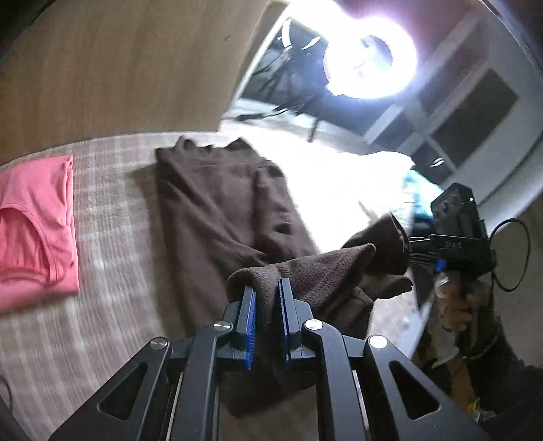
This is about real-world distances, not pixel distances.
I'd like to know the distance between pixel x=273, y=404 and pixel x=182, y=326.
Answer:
About 14.0 centimetres.
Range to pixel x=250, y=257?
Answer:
About 25.0 centimetres.
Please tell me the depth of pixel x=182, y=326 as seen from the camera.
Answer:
About 19.4 centimetres.
